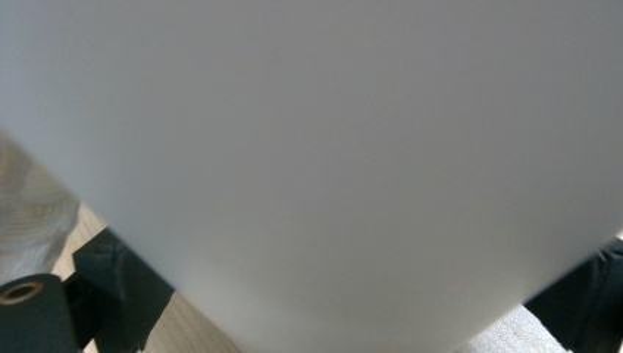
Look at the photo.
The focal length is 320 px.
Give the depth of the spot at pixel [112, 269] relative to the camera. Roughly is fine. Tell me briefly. About 7 centimeters from the camera.
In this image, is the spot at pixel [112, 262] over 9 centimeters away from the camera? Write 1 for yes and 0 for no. 0
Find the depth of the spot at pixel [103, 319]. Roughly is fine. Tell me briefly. 7 centimeters, roughly.
